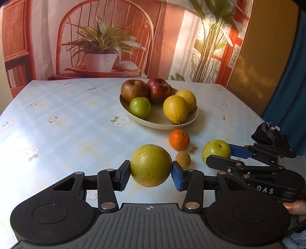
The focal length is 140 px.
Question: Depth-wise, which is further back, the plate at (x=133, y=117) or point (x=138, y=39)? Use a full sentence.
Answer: Of the plate at (x=133, y=117) and point (x=138, y=39), the more remote from the camera is point (x=138, y=39).

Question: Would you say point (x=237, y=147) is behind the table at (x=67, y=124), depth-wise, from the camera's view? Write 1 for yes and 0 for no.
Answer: 0

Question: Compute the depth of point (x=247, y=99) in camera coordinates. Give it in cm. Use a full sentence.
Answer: Point (x=247, y=99) sits 72.6 centimeters from the camera.

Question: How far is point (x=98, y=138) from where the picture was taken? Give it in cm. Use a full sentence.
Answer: The estimated depth of point (x=98, y=138) from the camera is 25.7 centimeters.

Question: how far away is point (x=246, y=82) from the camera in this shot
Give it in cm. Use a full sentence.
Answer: The distance between the lens and point (x=246, y=82) is 67.6 centimeters.

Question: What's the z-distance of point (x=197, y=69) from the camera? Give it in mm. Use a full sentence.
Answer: The estimated depth of point (x=197, y=69) from the camera is 661 millimeters.

